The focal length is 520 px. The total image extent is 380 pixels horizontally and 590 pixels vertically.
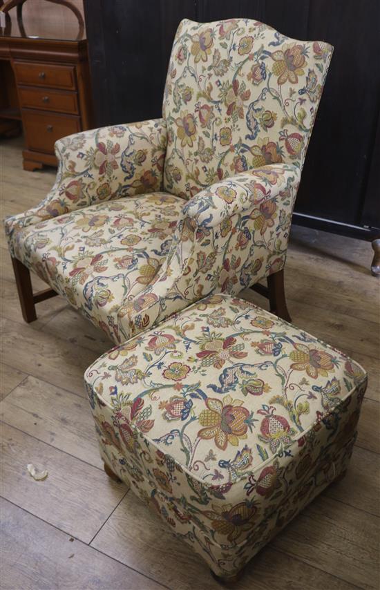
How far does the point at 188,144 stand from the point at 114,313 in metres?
0.61

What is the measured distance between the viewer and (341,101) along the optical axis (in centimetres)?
175

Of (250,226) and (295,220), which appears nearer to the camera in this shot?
(250,226)

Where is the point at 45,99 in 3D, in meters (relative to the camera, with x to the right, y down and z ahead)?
(-0.72, -0.97, 2.60)

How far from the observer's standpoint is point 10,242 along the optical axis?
1551mm

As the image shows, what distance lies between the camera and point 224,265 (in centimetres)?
123

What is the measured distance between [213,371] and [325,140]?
118 centimetres

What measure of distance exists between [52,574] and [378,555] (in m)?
0.67

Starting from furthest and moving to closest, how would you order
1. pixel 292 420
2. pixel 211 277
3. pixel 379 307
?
pixel 379 307, pixel 211 277, pixel 292 420

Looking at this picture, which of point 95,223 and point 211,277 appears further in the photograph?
point 95,223

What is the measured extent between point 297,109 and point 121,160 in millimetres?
539

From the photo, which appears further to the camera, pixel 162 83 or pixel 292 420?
pixel 162 83

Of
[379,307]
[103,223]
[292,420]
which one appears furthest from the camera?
[379,307]

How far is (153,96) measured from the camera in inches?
83.4

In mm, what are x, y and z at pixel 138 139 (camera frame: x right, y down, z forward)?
(-154, -467, 1565)

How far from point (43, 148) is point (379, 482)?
232cm

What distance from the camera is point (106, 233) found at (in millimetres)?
1408

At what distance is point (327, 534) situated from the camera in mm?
1124

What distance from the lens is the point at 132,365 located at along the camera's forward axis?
1.03 m

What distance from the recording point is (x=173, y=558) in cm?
109

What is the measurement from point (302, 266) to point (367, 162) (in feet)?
1.47

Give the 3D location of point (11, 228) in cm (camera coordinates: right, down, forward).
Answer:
(-52, -20, 153)

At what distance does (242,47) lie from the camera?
1.38 m
